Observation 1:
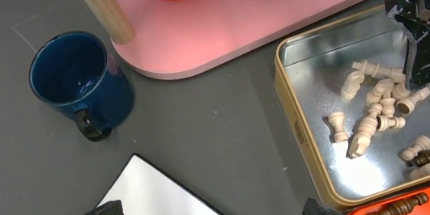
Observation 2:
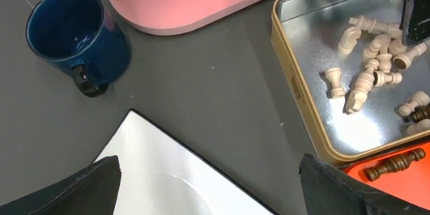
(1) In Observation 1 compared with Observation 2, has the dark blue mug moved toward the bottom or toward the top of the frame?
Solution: toward the bottom
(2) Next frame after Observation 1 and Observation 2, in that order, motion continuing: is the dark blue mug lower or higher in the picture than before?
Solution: higher
